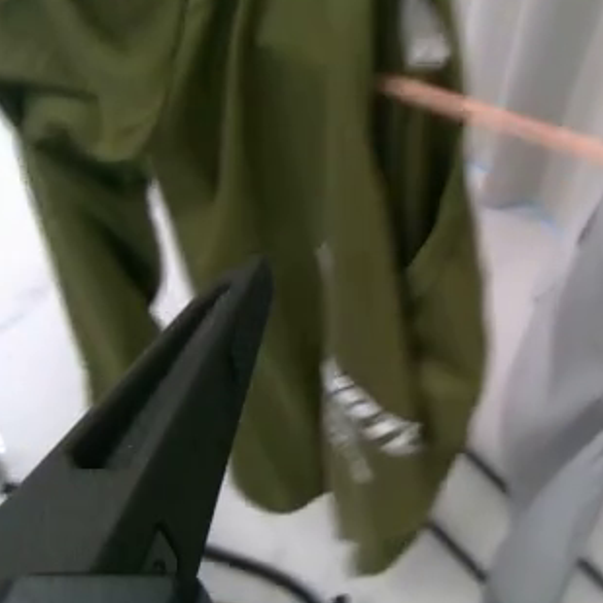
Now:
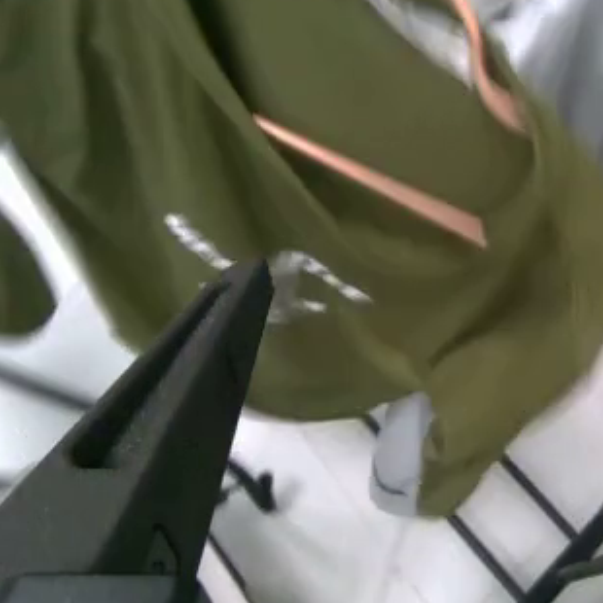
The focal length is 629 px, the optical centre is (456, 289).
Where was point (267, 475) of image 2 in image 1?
[340, 601]
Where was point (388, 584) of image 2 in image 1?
out of view
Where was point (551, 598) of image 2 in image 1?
out of view
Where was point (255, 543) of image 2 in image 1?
out of view
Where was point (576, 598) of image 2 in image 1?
out of view
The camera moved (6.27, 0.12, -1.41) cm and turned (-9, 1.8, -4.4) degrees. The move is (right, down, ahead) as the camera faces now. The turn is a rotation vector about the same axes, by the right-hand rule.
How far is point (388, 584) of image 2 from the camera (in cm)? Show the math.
In image 1: out of view, so can't triangulate
Depth by eye: about 101.3 cm
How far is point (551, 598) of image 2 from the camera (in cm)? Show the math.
In image 1: out of view, so can't triangulate
Depth by eye: about 103.2 cm
